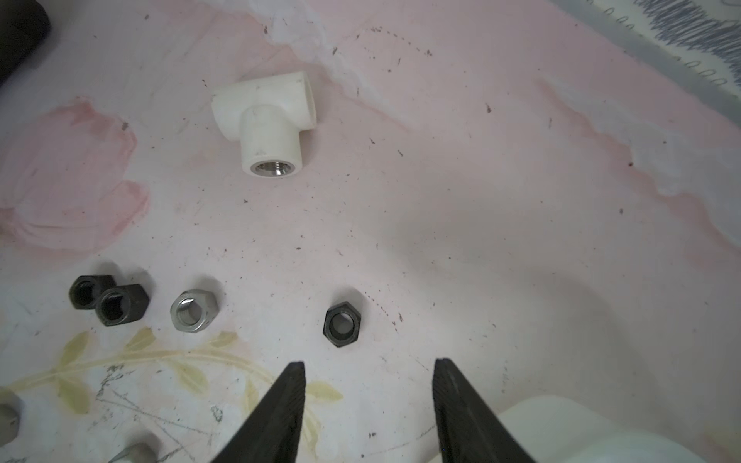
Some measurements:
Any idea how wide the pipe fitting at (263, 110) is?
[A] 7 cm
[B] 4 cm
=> [A]
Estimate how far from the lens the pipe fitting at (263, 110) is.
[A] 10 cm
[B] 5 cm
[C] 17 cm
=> [C]
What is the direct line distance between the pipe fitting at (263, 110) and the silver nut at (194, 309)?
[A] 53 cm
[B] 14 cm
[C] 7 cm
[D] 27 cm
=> [B]
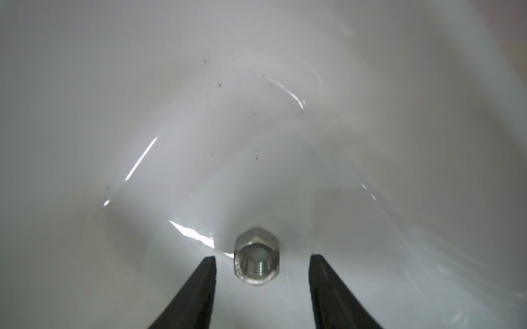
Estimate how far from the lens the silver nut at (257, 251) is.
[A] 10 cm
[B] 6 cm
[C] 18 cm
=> [A]
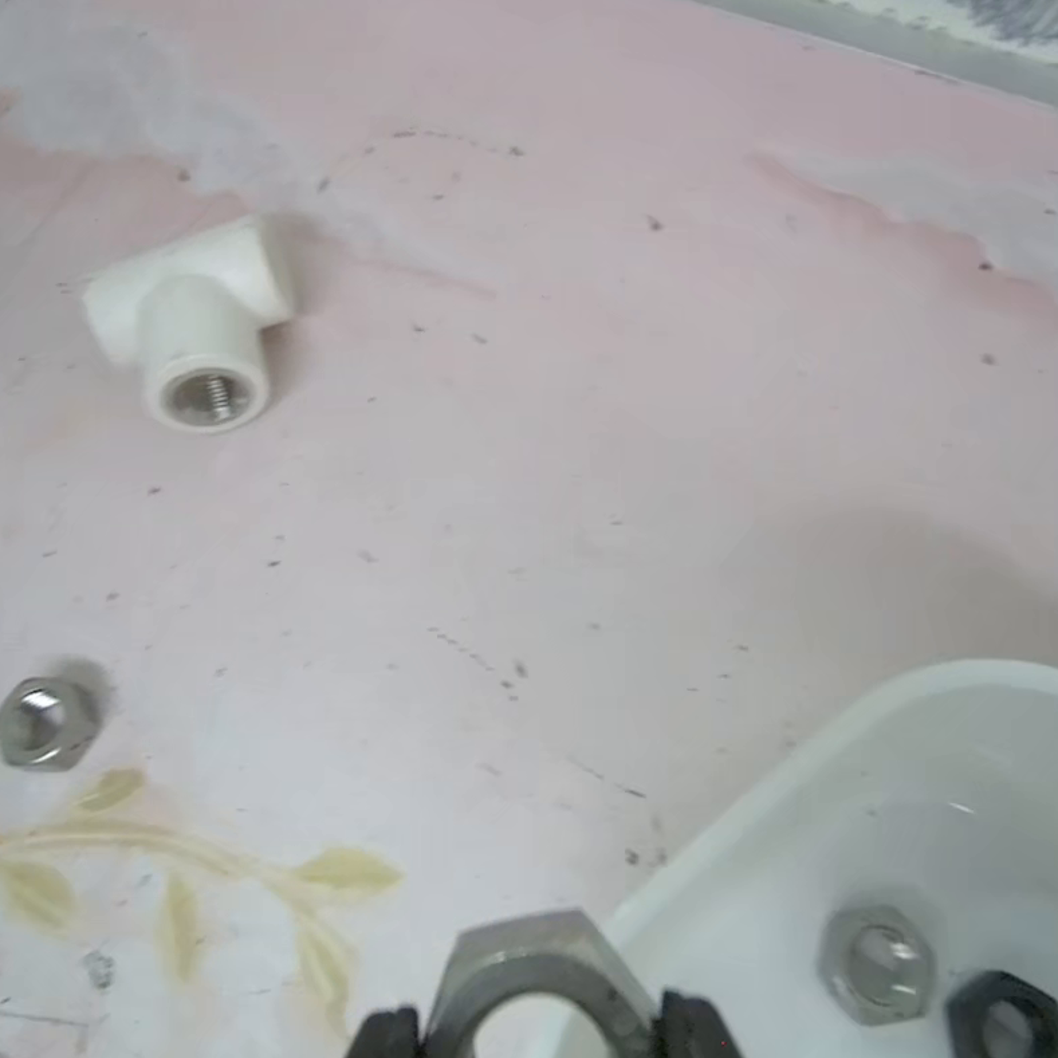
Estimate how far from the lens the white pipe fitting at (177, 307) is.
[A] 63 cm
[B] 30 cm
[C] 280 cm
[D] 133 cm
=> [B]
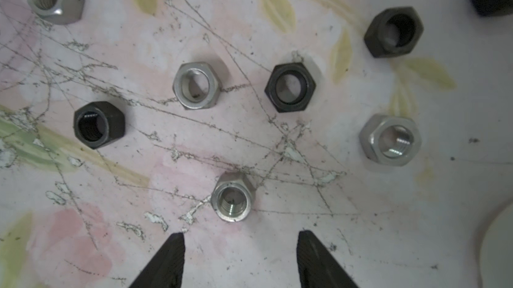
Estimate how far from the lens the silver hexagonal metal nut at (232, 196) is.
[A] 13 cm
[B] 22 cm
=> [A]
